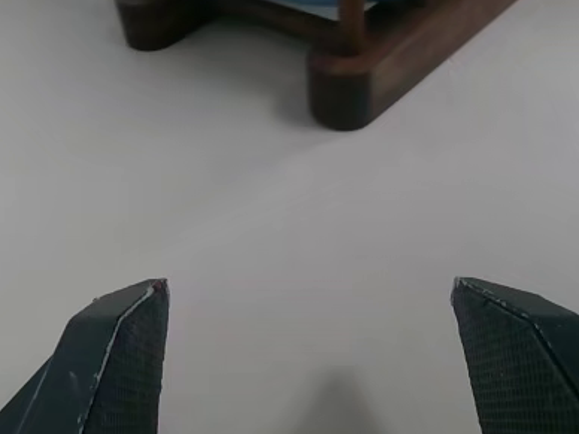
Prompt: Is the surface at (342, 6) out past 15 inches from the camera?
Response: No.

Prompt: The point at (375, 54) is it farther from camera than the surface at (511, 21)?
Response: No.

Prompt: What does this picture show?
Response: A dark brown wooden object with rounded ends, holding something blue, sits on a plain pale surface, with two dark gripper fingers at the bottom corners.

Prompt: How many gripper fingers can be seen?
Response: There are two gripper fingers.

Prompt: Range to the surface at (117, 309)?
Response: 3.2 inches.

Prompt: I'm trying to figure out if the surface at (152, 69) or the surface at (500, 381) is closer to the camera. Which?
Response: The surface at (500, 381).

